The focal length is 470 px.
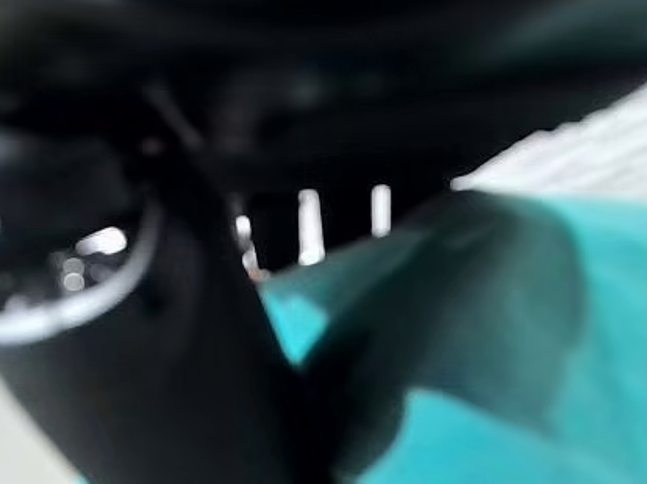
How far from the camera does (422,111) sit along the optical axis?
0.201 feet

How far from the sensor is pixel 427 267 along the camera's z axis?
0.287 feet

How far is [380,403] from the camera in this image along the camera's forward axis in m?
0.077

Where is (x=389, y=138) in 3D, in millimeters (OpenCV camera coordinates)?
(9, -14, 65)

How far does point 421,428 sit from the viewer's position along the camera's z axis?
0.239 feet

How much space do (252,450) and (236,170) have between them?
41 mm

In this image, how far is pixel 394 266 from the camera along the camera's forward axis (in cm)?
9.0

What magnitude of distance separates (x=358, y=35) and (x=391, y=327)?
0.161ft

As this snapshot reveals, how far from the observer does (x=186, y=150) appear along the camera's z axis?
0.206ft

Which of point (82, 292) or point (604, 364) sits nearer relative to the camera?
point (82, 292)

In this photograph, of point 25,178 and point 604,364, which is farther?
point 604,364

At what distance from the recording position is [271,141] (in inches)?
2.53

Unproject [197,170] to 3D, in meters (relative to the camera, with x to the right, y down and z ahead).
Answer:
(-0.016, -0.009, 0.063)

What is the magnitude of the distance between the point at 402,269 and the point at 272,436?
3.9 cm

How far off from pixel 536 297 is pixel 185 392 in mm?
62

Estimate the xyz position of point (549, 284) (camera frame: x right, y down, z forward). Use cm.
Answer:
(4.2, 0.8, 8.5)

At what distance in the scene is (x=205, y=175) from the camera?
0.066m

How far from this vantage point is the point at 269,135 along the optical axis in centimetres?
6.3

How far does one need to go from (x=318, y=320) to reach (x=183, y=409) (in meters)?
0.035

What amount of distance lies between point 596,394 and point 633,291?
24mm

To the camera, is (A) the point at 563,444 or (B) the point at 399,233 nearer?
(A) the point at 563,444
